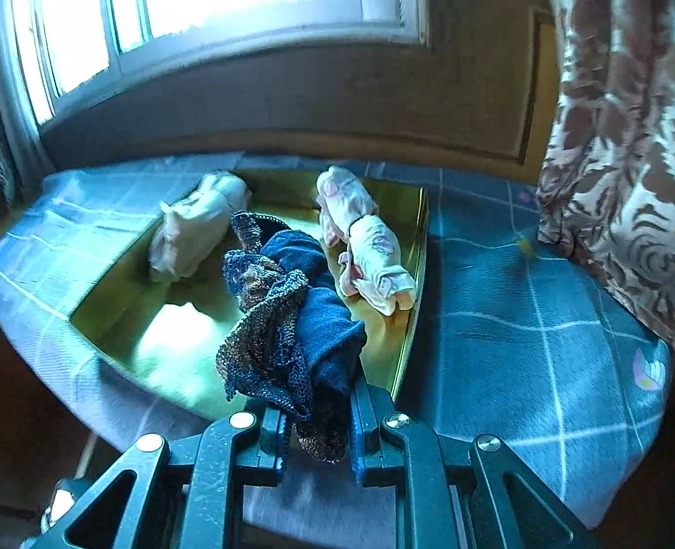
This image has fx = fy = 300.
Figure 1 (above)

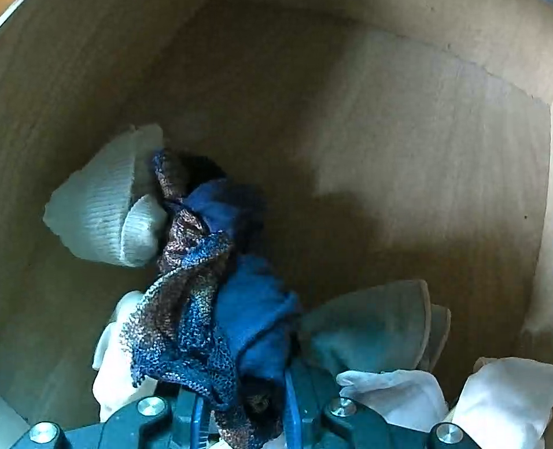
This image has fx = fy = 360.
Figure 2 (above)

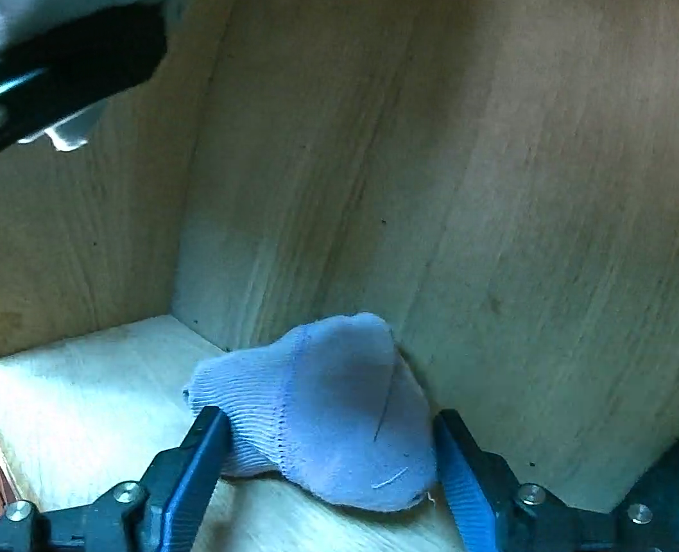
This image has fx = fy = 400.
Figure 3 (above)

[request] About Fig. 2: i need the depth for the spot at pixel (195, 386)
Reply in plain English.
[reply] The spot at pixel (195, 386) is at a depth of 8.2 centimetres.
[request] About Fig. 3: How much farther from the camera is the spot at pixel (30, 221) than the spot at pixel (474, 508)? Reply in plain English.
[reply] The depth gap between the spot at pixel (474, 508) and the farther spot at pixel (30, 221) is 4.0 centimetres.
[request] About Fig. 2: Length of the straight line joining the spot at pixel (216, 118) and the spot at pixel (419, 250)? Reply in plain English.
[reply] Between the spot at pixel (216, 118) and the spot at pixel (419, 250), the distance is 15.4 centimetres.
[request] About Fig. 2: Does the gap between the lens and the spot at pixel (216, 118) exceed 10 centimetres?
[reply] Yes
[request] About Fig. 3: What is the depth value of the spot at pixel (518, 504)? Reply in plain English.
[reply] The z-distance from the camera to the spot at pixel (518, 504) is 6.2 centimetres.
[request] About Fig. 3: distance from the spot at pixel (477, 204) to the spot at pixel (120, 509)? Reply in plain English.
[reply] The estimated distance from the spot at pixel (120, 509) to the spot at pixel (477, 204) is 11.4 centimetres.
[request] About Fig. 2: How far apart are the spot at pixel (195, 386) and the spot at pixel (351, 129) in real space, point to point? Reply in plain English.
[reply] Going straight from the spot at pixel (195, 386) to the spot at pixel (351, 129) covers 18.9 centimetres.
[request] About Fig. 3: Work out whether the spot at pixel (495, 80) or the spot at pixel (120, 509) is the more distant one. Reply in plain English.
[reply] Out of the spot at pixel (495, 80) and the spot at pixel (120, 509), the one further from the camera is the spot at pixel (495, 80).
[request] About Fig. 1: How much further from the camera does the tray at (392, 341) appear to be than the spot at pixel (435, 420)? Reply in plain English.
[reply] The tray at (392, 341) is more remote from the camera than the spot at pixel (435, 420) by 4.6 centimetres.
